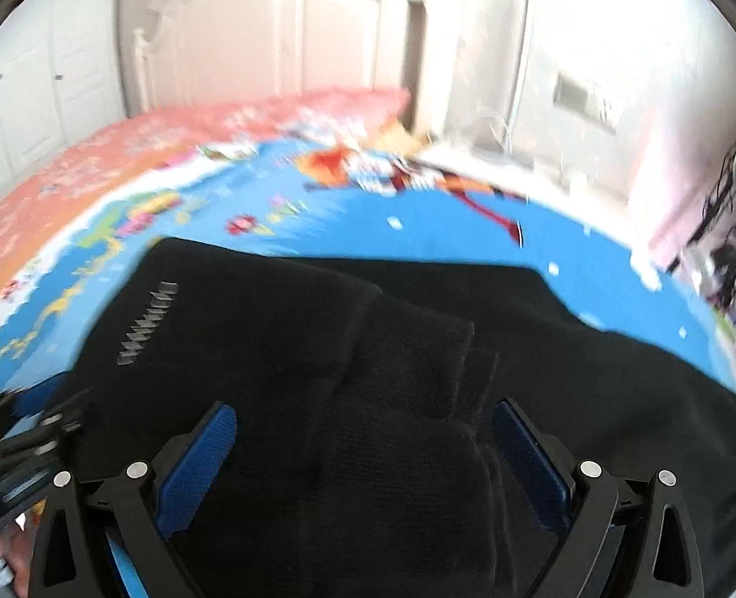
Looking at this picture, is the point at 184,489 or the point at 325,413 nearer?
the point at 184,489

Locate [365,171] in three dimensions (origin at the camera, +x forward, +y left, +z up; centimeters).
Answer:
(40.2, 0.4, 17.4)

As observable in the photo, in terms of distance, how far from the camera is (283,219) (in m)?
0.312

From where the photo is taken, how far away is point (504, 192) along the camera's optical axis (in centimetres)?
39.0

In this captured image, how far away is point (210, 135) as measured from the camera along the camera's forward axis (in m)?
0.616

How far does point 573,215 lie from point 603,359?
1.320 ft

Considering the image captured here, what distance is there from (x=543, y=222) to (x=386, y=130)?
440mm

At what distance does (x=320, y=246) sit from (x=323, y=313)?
129mm

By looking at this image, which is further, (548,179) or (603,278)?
(548,179)

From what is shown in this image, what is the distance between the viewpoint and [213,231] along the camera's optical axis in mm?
300

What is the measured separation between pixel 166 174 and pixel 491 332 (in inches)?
22.54

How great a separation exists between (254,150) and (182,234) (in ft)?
0.929

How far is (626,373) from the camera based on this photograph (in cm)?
15.5

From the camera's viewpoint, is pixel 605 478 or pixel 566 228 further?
pixel 566 228

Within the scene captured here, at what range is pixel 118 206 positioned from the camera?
0.374 meters

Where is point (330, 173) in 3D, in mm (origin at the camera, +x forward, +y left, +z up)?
(399, 51, 171)

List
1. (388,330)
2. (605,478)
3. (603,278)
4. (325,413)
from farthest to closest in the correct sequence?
(603,278)
(388,330)
(325,413)
(605,478)

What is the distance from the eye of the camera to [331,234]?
0.294 meters

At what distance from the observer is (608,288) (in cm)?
26.9

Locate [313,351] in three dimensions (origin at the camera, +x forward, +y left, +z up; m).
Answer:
(0.155, 0.028, -0.026)

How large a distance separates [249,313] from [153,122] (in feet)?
4.085

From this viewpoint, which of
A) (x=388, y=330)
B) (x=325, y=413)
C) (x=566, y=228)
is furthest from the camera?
(x=566, y=228)

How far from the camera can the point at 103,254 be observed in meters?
0.295
